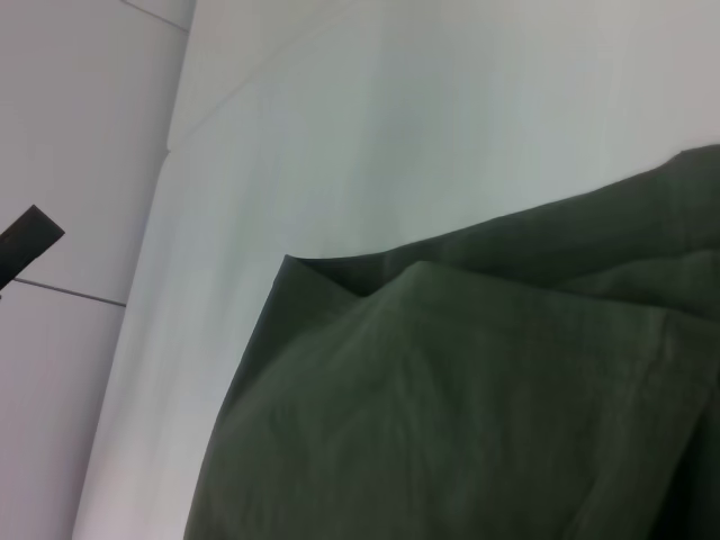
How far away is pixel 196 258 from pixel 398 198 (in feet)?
1.108

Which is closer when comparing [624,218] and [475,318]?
[624,218]

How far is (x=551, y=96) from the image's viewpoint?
0.991ft

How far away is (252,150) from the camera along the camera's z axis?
0.611 metres

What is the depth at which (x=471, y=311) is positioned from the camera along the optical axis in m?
0.288

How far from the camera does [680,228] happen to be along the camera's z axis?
0.747 feet

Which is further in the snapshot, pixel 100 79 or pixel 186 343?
pixel 100 79

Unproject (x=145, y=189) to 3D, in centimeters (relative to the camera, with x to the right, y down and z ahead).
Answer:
(-29.4, -11.3, 91.4)

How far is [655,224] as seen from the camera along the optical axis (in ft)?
0.774

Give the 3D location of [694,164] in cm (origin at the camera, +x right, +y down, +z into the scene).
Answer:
(10.9, -3.6, 23.0)

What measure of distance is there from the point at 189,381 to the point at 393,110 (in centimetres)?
30.8

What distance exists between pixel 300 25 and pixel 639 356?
46.7 cm

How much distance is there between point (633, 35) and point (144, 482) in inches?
21.24

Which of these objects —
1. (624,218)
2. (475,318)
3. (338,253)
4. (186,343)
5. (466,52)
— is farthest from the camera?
(186,343)

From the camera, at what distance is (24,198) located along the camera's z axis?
32.60 inches

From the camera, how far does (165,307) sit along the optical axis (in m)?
0.707

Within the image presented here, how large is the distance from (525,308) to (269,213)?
12.24 inches

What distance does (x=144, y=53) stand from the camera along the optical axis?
0.937 metres

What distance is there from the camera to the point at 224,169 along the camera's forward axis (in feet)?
2.174

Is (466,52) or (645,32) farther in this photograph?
(466,52)

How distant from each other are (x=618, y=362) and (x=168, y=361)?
50.8 cm

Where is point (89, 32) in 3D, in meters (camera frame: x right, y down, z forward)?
(-0.360, -0.315, 0.896)

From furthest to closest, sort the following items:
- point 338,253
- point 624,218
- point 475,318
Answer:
point 338,253, point 475,318, point 624,218
